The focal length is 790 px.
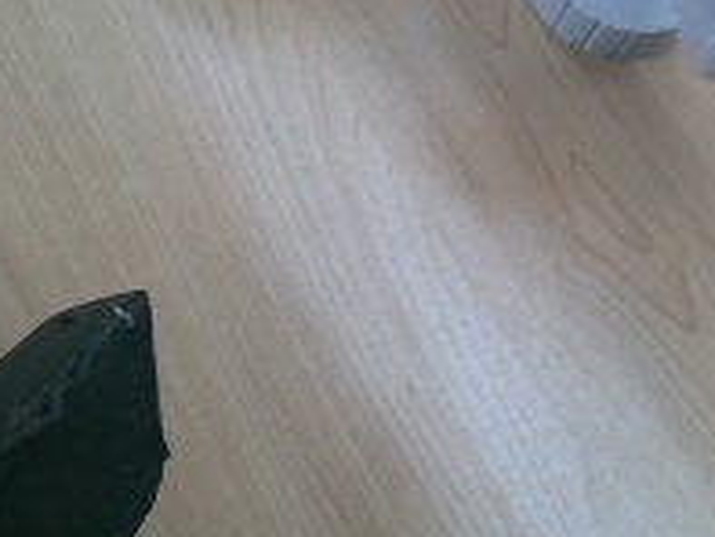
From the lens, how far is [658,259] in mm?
222

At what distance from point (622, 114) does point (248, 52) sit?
4.36 inches

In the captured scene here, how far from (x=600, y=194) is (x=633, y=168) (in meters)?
0.01

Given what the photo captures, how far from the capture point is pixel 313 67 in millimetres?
228

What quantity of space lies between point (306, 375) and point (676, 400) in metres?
0.10

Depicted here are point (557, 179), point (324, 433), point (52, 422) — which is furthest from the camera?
point (557, 179)

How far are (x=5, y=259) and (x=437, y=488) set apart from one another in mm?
127

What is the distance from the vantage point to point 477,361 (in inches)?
8.35

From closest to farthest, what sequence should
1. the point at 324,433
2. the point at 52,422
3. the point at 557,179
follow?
the point at 52,422 < the point at 324,433 < the point at 557,179

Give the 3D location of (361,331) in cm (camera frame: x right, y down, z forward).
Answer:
(0.1, 1.7, 21.2)

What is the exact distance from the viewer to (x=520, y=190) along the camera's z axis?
22.4cm

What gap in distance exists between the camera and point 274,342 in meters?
0.21

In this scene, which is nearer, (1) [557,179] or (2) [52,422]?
(2) [52,422]

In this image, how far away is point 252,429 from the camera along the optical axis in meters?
0.20

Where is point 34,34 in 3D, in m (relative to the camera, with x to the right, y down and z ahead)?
(-0.089, -0.064, 0.224)

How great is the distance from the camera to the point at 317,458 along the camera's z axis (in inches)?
8.03

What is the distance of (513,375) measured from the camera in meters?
0.21

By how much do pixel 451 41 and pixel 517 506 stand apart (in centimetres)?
13.3

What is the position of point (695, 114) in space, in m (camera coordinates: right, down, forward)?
(0.102, -0.047, 0.233)

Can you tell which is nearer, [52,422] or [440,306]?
[52,422]

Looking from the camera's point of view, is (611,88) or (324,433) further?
(611,88)

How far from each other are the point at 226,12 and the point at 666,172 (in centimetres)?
13.6

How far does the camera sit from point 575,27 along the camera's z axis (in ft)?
0.76
